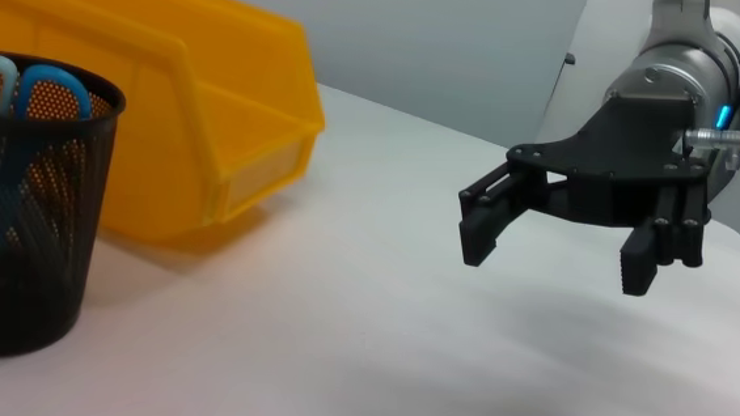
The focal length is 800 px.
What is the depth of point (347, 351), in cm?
40.1
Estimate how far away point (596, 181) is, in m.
0.35
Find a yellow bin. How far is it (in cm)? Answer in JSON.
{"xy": [198, 123], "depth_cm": 40.3}
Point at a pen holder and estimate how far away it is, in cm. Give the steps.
Pixel: (53, 202)
Edge pixels: (62, 63), (62, 336)
Size in pixels = 336 − 63 = 273 px
True size ≈ 11.9 cm
Depth = focal length × true size ÷ size in pixels = 800 × 11.9 ÷ 273 = 34.9 cm
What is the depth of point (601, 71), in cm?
262.9
